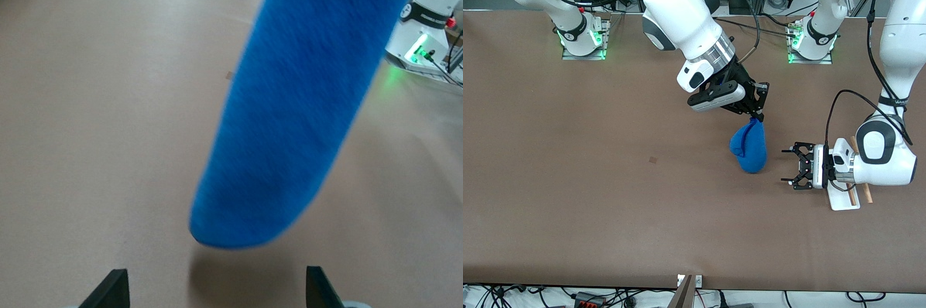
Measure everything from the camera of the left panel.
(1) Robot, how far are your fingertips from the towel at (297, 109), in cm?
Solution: about 11.0 centimetres
